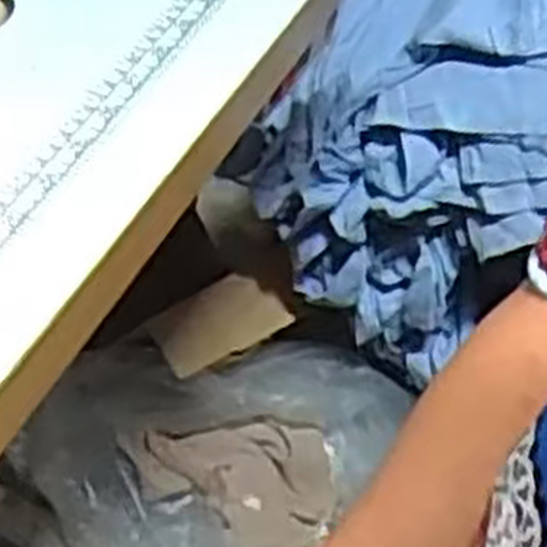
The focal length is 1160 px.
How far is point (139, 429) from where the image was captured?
1.120 metres

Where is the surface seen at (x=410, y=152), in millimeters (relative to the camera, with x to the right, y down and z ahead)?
(103, -91, 885)

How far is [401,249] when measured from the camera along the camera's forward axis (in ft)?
3.308

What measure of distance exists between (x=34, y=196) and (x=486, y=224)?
48.7 cm

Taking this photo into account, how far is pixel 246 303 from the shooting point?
1.162 m

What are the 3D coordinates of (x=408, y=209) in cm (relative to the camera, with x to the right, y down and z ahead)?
(10.5, -5.0, 91.6)

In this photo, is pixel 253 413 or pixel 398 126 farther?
pixel 253 413

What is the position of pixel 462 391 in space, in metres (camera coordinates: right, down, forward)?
(0.057, 0.035, 0.359)

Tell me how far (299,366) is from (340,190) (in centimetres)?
26.1

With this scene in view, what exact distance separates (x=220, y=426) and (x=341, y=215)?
0.263 m

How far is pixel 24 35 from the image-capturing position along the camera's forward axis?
0.543 m

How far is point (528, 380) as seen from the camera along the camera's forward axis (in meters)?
0.356

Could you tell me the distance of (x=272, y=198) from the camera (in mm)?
1003

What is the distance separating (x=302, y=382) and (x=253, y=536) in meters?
0.151

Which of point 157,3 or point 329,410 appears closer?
point 157,3

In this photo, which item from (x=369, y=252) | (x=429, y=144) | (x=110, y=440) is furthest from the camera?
(x=110, y=440)

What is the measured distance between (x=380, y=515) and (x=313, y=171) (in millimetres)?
637

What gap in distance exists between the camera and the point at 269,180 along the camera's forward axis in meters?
1.001

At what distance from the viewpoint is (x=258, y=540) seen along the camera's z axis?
1080 millimetres

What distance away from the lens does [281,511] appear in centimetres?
109.9

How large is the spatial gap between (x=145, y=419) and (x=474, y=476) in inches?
31.77

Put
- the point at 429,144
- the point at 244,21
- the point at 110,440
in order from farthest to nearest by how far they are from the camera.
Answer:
the point at 110,440 > the point at 429,144 > the point at 244,21

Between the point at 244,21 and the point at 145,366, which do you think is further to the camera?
the point at 145,366
